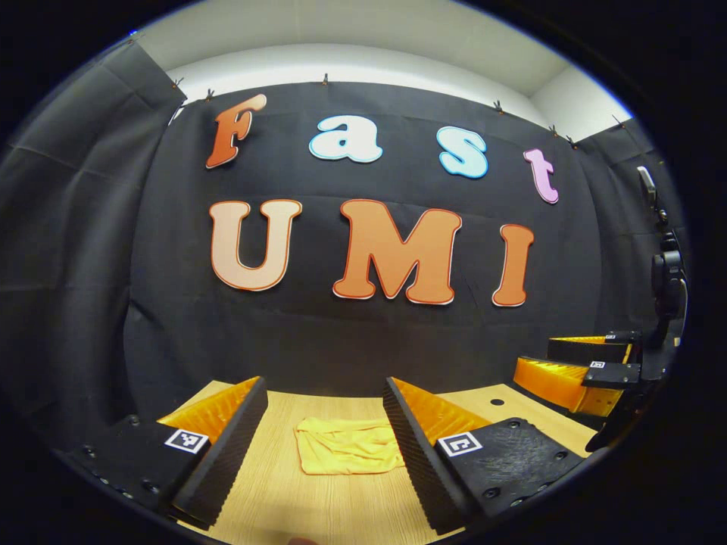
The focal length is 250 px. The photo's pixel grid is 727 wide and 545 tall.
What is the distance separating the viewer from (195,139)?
64.4 cm

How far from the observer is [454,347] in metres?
0.75

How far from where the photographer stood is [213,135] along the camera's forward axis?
653 mm

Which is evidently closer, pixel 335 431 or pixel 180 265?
pixel 335 431

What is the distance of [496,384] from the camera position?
2.533ft

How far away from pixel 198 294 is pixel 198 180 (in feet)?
1.50

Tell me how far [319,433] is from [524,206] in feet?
3.39

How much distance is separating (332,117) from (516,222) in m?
0.77

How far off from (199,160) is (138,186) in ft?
0.96

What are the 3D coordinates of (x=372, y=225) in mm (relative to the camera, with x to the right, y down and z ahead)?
(30, -157, 696)

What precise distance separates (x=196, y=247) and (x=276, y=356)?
488 millimetres

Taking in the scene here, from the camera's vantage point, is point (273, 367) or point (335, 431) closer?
point (335, 431)

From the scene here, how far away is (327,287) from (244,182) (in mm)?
468

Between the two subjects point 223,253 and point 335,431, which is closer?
point 335,431

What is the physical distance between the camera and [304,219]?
26.92 inches

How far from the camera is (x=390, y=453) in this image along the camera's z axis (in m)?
0.41

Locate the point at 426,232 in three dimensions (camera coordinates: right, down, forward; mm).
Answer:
(194, -139, 711)

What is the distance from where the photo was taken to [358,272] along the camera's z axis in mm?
695

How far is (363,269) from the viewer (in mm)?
696

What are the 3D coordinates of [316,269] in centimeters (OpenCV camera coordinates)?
(-13.4, -1.2, 69.0)

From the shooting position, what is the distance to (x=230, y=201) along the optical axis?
65.8 centimetres
